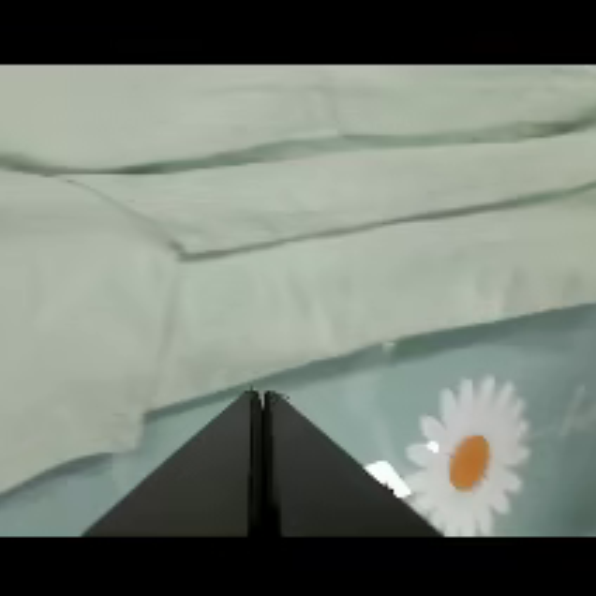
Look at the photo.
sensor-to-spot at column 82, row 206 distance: 0.286 m
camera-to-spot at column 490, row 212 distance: 0.434 m
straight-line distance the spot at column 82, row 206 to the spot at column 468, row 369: 0.267 m
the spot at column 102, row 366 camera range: 0.299 m
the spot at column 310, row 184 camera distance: 0.352 m
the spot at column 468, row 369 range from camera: 0.439 m
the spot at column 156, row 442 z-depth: 0.319 m
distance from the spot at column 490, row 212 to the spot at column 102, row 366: 0.263 m
